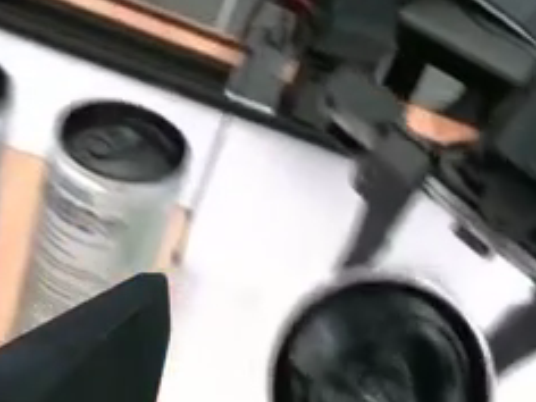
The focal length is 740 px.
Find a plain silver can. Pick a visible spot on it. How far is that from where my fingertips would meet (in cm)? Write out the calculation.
Where the fingertips would meet: pixel (399, 303), depth ~ 11.0 cm
Plain silver can: pixel (121, 148), depth ~ 30.2 cm
Forward = object depth - fingertip depth = 30.2 - 11.0 = 19.2 cm
Right of the fingertips ~ -9.6 cm
Down from the fingertips ~ -3.0 cm
Distance = sqrt(forward**2 + right**2 + down**2) = sqrt(19.2**2 + (-9.6)**2 + (-3.0)**2) = 21.7 cm
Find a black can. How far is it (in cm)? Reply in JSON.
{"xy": [382, 375], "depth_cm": 19.2}
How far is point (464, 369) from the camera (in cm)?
18.6
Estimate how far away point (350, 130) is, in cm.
33.3
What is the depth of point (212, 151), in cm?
69.4
